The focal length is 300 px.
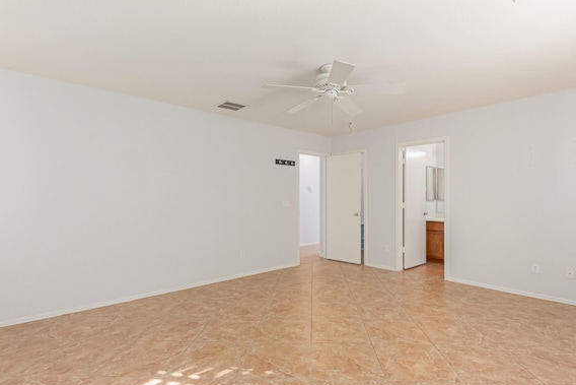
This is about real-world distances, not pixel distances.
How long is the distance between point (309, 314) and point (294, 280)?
53.6 inches

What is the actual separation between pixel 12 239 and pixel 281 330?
112 inches

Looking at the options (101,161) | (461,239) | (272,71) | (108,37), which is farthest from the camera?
(461,239)

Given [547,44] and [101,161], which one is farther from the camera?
[101,161]

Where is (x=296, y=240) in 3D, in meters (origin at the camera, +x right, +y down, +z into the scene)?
(0.17, 0.90, 5.62)

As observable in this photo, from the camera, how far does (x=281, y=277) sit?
15.7 feet

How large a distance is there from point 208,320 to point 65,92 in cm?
296

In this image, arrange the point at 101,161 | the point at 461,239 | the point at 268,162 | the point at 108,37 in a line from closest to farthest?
1. the point at 108,37
2. the point at 101,161
3. the point at 461,239
4. the point at 268,162

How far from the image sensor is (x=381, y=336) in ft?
8.84

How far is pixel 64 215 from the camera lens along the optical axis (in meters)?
3.43

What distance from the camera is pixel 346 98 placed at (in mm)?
3008

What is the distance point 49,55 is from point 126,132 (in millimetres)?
1136

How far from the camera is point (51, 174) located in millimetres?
3371

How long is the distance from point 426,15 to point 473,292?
350 cm

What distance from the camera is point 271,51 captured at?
8.71ft

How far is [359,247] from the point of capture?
5657 mm

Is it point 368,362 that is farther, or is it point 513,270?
point 513,270

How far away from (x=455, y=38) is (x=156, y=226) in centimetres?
391

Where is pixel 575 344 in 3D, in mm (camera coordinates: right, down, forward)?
(2472, 1308, 2453)

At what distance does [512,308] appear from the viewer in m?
3.32

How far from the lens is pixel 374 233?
5.45 m

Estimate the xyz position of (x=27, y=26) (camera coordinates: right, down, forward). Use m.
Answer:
(-1.97, -1.25, 2.40)
